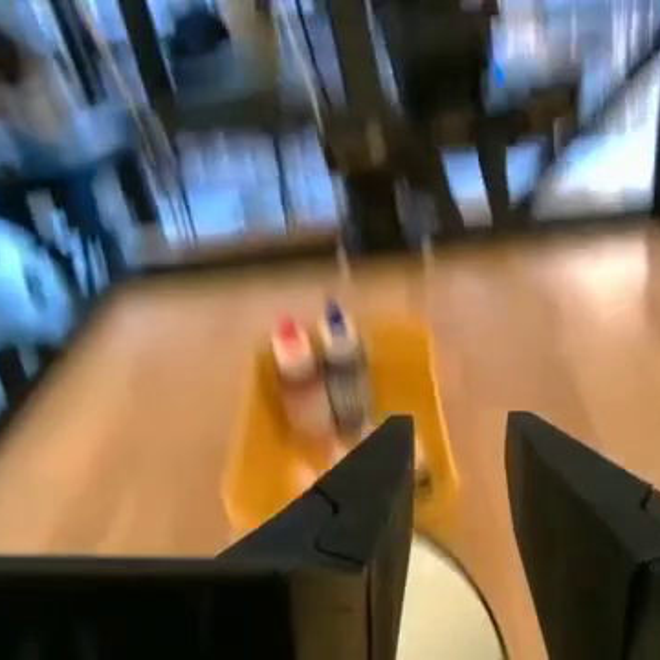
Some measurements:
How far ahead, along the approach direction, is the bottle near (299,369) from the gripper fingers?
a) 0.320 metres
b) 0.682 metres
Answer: a
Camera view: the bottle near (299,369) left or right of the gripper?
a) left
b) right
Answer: a
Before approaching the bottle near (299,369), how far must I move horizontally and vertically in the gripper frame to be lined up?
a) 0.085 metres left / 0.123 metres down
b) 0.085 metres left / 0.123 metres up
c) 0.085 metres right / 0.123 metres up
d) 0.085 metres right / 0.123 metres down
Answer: a
